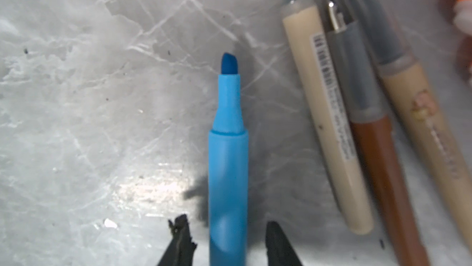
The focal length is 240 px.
I need the approach-axis distance from the fingertips to the beige pen at x=400, y=71. (in millimetres) A rough figure will do.
about 13 mm

Shift needed to aim at the cream-barrelled pen at x=303, y=25, excluding any forward motion (millimetres)? A rough figure will do.
right by 26 mm / up by 72 mm

Relative to the gripper's current aim, how far over and up or down is the brown pen at x=372, y=127 (millimetres)? A rough figure will do.
right by 51 mm / up by 42 mm

